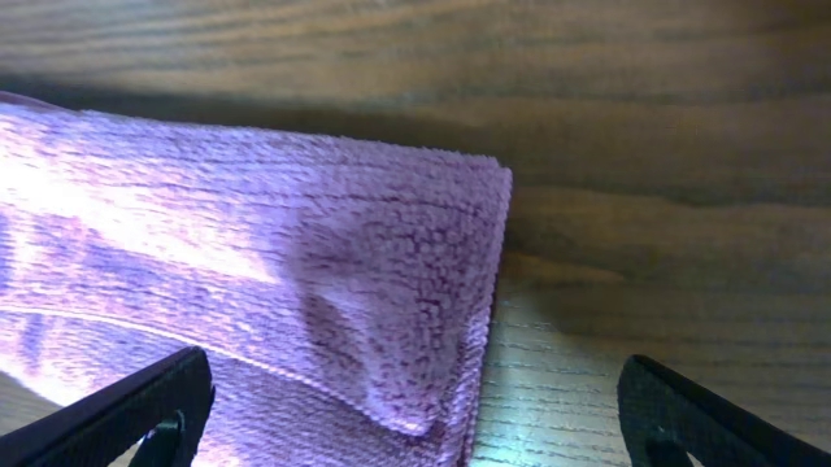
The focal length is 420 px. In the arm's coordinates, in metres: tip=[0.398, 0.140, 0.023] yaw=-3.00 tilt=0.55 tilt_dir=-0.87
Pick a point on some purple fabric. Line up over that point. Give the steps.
Purple fabric: at (290, 251)
Spot straight below the gripper: (417, 379)
Offset right in the picture ≈ -0.034 m
Offset up in the picture ≈ 0.030 m
Picture right, in the arm's axes = (cos(yaw), sin(yaw)) = (cos(-3.00), sin(-3.00)) = (-0.990, -0.141)
Picture up, in the arm's axes = (-sin(yaw), cos(yaw)) = (0.141, -0.990)
Move = offset right × picture right + offset up × picture up = -0.034 × (-0.990, -0.141) + 0.030 × (0.141, -0.990) = (0.038, -0.025) m
New position = tip + move = (0.398, 0.140) + (0.038, -0.025) = (0.436, 0.115) m
Distance to move = √(0.038² + (-0.025)²) = 0.045 m
Lined up before the move (within 0.02 m)? 0.045 ≥ 0.02, so no
